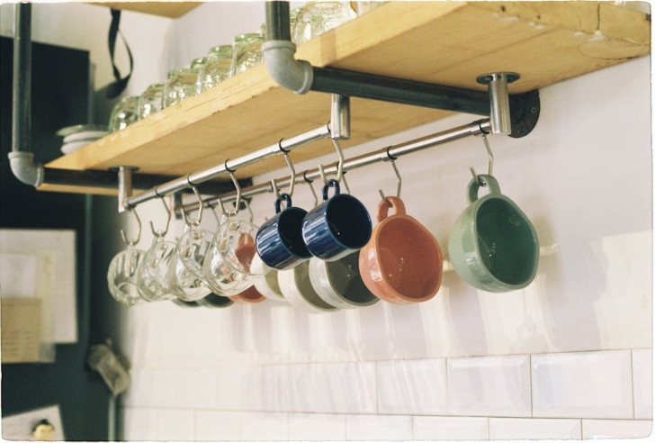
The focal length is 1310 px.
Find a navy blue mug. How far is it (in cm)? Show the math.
Position in the image: (336, 225)
Endpoints: (318, 257), (353, 196)
Size in pixels = sqrt((353 - 318)**2 + (257 - 196)**2) = 70 px
Actual size ~ 7.2 cm
Depth = focal length * actual size / size in pixels = 1310 * 7.2 / 70 = 134.7 cm
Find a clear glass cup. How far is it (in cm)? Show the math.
Position in the image: (232, 258)
Endpoints: (225, 294), (239, 220)
Size in pixels = sqrt((239 - 225)**2 + (294 - 220)**2) = 75 px
Actual size ~ 9.0 cm
Depth = focal length * actual size / size in pixels = 1310 * 9.0 / 75 = 157.2 cm
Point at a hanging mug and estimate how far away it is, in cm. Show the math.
Position in the image: (493, 241)
Endpoints: (478, 176), (506, 291)
Size in pixels = sqrt((506 - 478)**2 + (291 - 176)**2) = 118 px
Actual size ~ 12.4 cm
Depth = focal length * actual size / size in pixels = 1310 * 12.4 / 118 = 137.7 cm
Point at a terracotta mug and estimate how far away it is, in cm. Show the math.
Position in the image: (400, 257)
Endpoints: (387, 197), (411, 302)
Size in pixels = sqrt((411 - 387)**2 + (302 - 197)**2) = 108 px
Actual size ~ 11.8 cm
Depth = focal length * actual size / size in pixels = 1310 * 11.8 / 108 = 143.1 cm
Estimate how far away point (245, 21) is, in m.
1.912
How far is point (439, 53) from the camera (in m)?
1.267
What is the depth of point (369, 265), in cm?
141.6
